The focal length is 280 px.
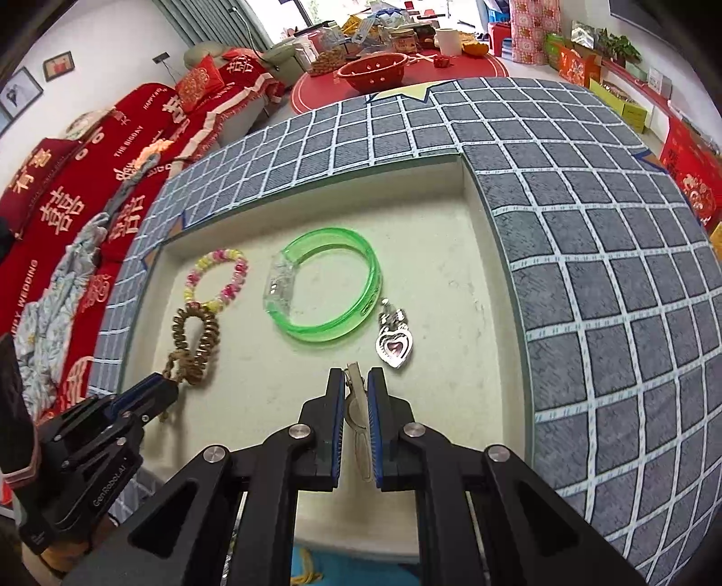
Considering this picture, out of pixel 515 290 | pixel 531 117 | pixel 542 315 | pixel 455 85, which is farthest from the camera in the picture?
pixel 455 85

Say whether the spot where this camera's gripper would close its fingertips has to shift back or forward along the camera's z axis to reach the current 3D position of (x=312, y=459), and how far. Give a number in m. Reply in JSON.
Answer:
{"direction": "back", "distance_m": 0.062}

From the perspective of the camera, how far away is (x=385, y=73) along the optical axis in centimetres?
45.9

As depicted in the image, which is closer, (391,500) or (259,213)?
(391,500)

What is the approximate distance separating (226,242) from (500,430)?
24.8 cm

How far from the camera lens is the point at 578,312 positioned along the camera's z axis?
0.117 metres

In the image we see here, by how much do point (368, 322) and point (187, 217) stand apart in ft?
0.992

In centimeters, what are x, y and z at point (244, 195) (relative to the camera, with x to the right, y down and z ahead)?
(-11.9, -12.3, 26.8)

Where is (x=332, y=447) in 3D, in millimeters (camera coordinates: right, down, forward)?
(-6, 39, 71)

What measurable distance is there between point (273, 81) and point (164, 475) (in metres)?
2.390

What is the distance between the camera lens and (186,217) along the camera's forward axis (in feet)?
1.006

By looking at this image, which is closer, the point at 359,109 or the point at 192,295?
the point at 192,295

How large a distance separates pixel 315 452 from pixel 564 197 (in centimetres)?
21.7

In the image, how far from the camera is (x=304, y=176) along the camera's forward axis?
243 millimetres

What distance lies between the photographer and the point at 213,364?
0.181 metres

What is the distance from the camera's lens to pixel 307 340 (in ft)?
0.520

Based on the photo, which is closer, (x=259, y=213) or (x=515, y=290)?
(x=515, y=290)

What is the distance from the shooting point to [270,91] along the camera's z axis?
5.176 feet

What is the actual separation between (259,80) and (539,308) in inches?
86.11

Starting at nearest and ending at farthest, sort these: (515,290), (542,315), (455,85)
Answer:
(515,290), (542,315), (455,85)

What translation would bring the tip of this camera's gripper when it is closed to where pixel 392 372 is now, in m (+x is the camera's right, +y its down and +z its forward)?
(0.019, -0.003, 0.011)

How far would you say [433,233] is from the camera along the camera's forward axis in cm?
16.7

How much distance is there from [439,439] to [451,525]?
0.098 feet

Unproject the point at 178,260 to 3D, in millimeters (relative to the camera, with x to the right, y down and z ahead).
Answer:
(-187, -51, 252)

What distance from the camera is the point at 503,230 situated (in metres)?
0.153

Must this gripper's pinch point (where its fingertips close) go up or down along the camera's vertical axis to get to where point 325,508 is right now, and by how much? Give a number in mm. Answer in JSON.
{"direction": "down", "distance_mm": 71}

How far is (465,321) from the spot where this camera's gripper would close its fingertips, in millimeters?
66
